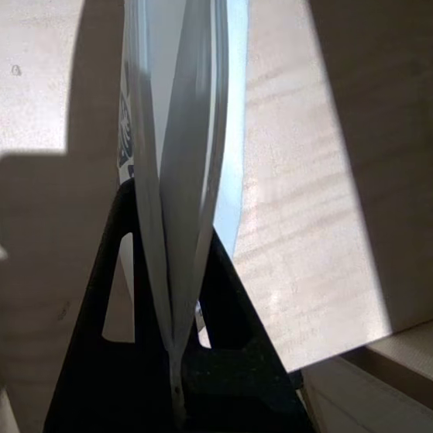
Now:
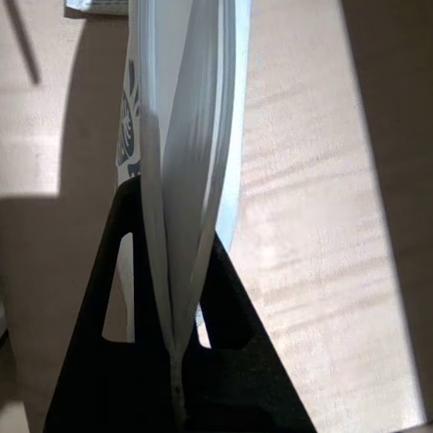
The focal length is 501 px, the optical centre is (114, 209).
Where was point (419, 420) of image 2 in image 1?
[384, 333]
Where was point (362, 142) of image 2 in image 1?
[313, 54]
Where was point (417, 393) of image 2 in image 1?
[380, 307]
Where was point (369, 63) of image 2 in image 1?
out of view
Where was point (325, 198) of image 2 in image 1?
[277, 117]
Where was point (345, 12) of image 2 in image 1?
out of view
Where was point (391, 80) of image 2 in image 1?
out of view
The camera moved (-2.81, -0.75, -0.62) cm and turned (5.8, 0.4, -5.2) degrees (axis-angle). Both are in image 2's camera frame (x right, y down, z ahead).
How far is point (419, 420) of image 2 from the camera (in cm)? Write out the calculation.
Match in image 1: (384, 333)
Lens distortion: small
With the camera's turn undone = (384, 333) rotated by (-5.8, -0.4, 5.2) degrees = (373, 413)
Parallax in x = 373 - 419 = -46 px
Pixels from centre = 373 - 114 = 259 px
Depth = (focal length × move right - pixels from centre × move ahead) / parallax = (501 × (-2.81) - 259 × (-0.62)) / (-46) = (-1407.81 - (-160.58)) / (-46) = -1247.23 / (-46) = 27.1 cm
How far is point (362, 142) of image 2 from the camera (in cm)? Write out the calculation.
Match in image 1: (313, 54)
Lens distortion: small
With the camera's turn undone = (313, 54) rotated by (-5.8, -0.4, 5.2) degrees = (315, 126)
Parallax in x = 315 - 362 = -47 px
Pixels from centre = 315 - 114 = 201 px
Depth = (focal length × move right - pixels from centre × move ahead) / parallax = (501 × (-2.81) - 201 × (-0.62)) / (-47) = (-1407.81 - (-124.62)) / (-47) = -1283.19 / (-47) = 27.3 cm
